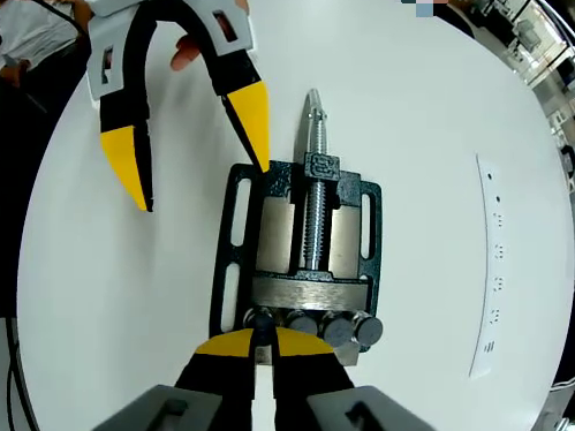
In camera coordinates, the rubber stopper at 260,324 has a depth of 12.1 cm.
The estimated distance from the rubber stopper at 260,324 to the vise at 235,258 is 7.6 cm.
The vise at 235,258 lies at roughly 18.8 cm from the camera.
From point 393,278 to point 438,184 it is 12.0 cm.
